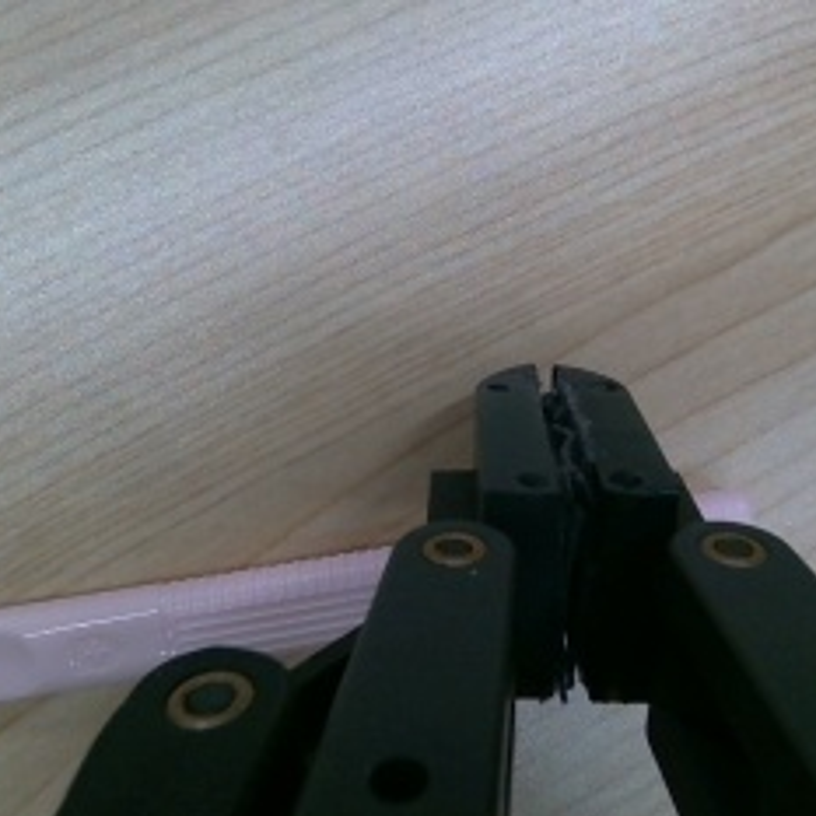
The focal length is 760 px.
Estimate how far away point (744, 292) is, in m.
0.115
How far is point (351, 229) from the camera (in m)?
0.105
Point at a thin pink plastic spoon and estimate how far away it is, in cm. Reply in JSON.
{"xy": [43, 635], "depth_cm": 10.5}
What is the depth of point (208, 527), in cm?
10.7
